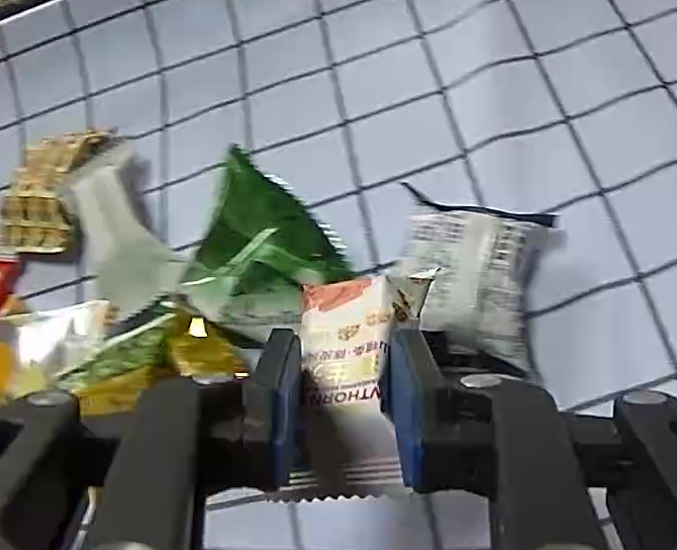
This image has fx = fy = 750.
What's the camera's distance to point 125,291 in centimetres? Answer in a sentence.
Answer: The camera is 27.4 cm from point 125,291.
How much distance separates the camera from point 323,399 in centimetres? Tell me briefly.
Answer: 13.9 cm from the camera.
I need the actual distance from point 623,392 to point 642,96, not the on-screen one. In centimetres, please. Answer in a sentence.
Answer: My estimate is 11.4 cm.
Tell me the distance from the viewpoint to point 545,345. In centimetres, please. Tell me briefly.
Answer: Looks like 22.6 cm.
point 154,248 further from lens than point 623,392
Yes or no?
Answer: yes
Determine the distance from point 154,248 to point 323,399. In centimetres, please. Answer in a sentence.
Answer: My estimate is 15.5 cm.
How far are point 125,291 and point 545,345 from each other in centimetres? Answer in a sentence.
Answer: The distance is about 15.0 cm.
